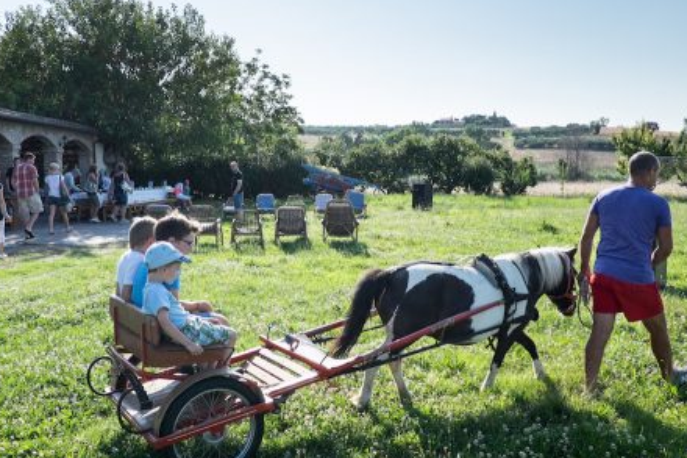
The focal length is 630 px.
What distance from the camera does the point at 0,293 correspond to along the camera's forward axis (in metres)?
9.32

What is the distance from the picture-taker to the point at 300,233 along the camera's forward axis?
15073 millimetres

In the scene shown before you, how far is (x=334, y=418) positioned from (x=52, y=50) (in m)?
26.5

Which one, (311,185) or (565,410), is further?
(311,185)

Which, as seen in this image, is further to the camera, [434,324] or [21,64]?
[21,64]

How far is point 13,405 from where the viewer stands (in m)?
5.05

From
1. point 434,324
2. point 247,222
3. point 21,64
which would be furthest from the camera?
point 21,64

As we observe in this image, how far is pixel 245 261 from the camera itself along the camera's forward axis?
12047mm

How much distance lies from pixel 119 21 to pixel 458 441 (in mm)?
26860

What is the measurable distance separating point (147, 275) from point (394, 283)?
1921 millimetres

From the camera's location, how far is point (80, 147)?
2645 centimetres

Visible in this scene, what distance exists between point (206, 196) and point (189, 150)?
4.36m

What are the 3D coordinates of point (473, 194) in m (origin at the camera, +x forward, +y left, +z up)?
(36.15, -7.44, 1.94)

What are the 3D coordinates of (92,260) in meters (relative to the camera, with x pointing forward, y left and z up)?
(12.38, 5.00, -0.63)

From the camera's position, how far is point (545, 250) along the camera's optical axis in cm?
572

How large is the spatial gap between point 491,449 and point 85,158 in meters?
25.5

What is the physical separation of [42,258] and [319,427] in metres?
10.2

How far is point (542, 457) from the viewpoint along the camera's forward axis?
416 cm

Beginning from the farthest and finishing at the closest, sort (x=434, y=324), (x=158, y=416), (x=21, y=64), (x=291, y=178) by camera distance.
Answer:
(x=291, y=178) > (x=21, y=64) > (x=434, y=324) > (x=158, y=416)

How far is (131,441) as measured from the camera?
443cm

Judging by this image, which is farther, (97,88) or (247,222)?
(97,88)

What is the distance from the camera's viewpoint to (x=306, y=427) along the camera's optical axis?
183 inches

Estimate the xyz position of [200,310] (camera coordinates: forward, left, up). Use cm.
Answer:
(512, 118, -67)
